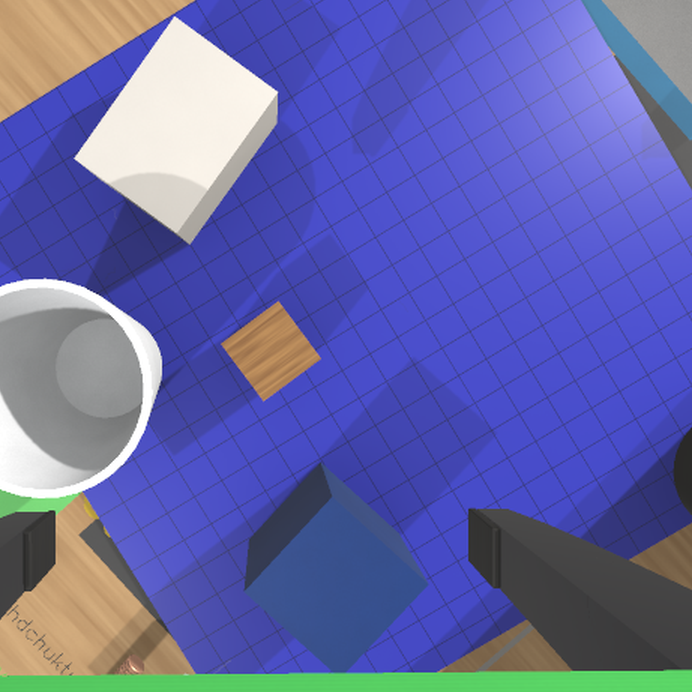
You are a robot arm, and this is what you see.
fingertip distance (the block at 330,571) (inches): 3.5
tool-frame planar TCP move to the block at 182,131 (inches): left 1.3, up 5.4
the cup at 45,388 offset left or right of the gripper (inches): left 3.9
lateral gap from the jaws to the point at 623,176 (inches): right 6.8
measured fingertip distance to the block at 270,350 (inches): 4.1
forward distance from the jaw tips along the tool axis to the block at 182,131 (inches): 3.3
the point at 629,515 left-right relation to gripper: right
the cup at 45,388 ahead of fingertips along the gripper's axis (inches): 4.4
